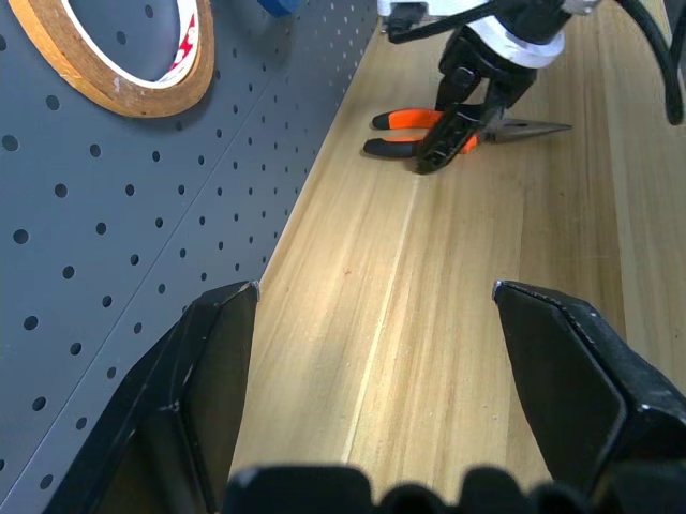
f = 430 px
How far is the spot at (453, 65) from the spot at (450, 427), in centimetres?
22.5
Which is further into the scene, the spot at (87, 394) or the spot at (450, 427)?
spot at (450, 427)
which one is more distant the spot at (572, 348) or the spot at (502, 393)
spot at (502, 393)
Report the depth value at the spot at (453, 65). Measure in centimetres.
27.7
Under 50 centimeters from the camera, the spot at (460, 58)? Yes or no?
Yes
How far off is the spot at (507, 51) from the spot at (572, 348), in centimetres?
23.3
